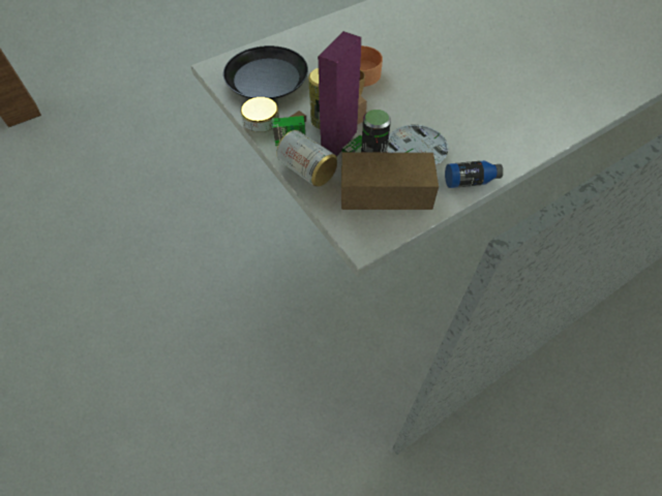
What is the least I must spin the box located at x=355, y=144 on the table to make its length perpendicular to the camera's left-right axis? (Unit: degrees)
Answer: 44°
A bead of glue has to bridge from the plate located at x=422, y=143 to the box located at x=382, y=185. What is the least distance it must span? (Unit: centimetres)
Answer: 1.4 centimeters
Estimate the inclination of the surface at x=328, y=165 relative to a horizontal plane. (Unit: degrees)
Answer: 89°
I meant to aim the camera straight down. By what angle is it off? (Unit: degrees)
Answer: 34°
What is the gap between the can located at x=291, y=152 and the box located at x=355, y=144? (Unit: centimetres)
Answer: 5.5 centimeters
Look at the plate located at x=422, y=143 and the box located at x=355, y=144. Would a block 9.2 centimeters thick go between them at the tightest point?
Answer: no
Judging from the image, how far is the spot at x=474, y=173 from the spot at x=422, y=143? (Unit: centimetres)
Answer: 15.9 centimeters
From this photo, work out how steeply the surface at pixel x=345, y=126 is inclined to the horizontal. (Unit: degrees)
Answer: 90°
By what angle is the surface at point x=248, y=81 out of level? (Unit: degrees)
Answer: 0°
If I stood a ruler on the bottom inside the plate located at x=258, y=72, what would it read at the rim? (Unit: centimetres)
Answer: 2.2 centimeters
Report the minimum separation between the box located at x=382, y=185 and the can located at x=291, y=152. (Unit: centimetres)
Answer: 0.9 centimeters
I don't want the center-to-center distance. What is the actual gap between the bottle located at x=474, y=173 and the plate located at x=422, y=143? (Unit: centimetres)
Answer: 2.8 centimeters
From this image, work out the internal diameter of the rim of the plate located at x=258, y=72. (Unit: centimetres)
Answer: 20.3 centimeters
